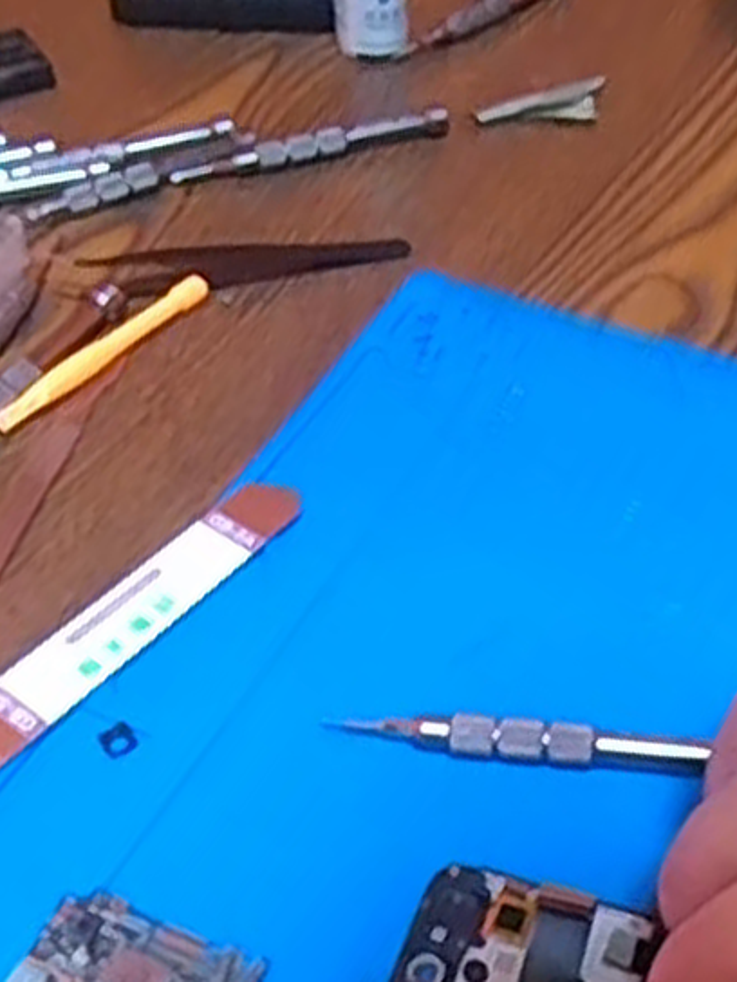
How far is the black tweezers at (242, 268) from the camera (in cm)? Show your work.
Opposite edges: (87, 268), (400, 239)
Real size across the view: about 10.5 cm
Size in pixels = sqrt((400 - 87)^2 + (268 - 239)^2) = 314 px
Focal length: about 1350 px
Depth = focal length * real size / size in pixels = 1350 * 10.5 / 314 = 45.1 cm
